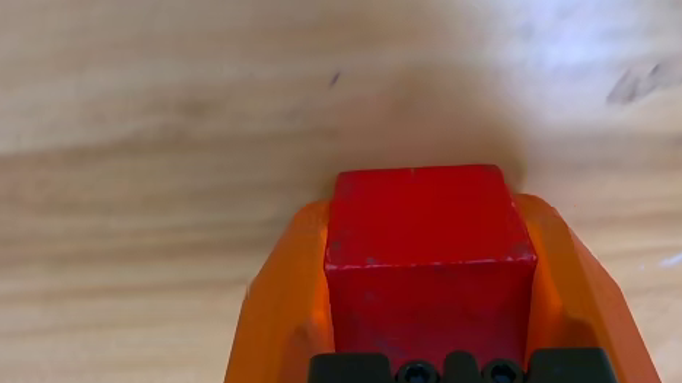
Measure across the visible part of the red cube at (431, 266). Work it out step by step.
Physical size ~ 4.0 cm
Opposite edges: (324, 271), (535, 263)
Apparent size = sqrt((535 - 324)**2 + (271 - 263)**2) = 211 px
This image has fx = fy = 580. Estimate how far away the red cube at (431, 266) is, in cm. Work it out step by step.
Distance from the camera = focal length * physical size / apparent size = 580 * 4.0 / 211 = 11.0 cm
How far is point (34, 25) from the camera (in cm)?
12.6
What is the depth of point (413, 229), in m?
0.118
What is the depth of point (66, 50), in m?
0.129
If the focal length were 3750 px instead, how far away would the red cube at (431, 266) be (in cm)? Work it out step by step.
Distance from the camera = focal length * physical size / apparent size = 3750 * 4.0 / 211 = 71.1 cm
